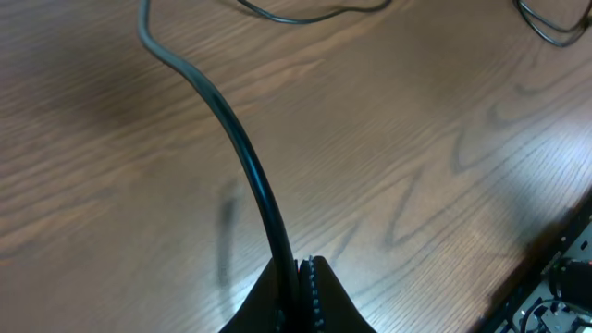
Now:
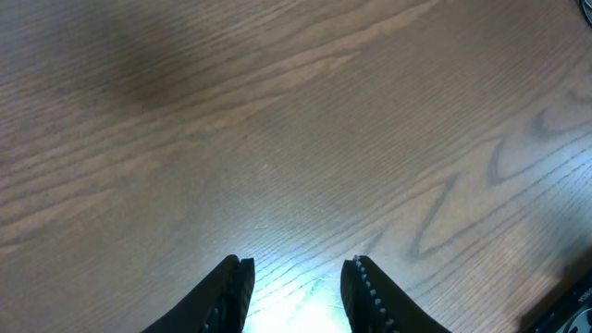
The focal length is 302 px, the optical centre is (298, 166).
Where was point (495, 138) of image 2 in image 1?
[454, 130]
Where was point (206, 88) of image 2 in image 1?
[182, 100]
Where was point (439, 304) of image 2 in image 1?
[416, 288]
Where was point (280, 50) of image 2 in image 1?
[250, 61]
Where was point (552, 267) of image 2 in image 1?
[516, 245]
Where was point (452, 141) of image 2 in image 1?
[416, 136]
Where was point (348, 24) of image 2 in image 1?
[311, 34]
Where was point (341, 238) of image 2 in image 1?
[319, 232]
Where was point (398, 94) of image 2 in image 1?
[362, 96]
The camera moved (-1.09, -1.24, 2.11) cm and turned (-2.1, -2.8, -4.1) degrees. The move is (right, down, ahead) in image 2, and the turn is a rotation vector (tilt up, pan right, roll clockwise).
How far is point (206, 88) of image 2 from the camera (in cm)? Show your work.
Match in image 1: (182, 100)
Lens distortion: small
Without the rotation = (182, 100) rotated by (2.1, 2.8, 4.1) degrees = (203, 82)
Shift in y = 82 - 88 = -6 px, too small to triangulate
Depth ≈ 30.2 cm
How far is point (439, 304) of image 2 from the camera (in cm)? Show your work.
Match in image 1: (416, 288)
Lens distortion: small
Without the rotation = (416, 288) rotated by (2.1, 2.8, 4.1) degrees = (423, 286)
Shift in y = 286 - 304 = -18 px
Pixels from centre = 286 - 166 = 120 px
Depth = (focal length × move down - pixels from centre × move ahead) / shift = (302 × (-1.24) - 120 × 2.11) / (-18) = (-374.48 - 253.2) / (-18) = -627.68 / (-18) = 34.9 cm
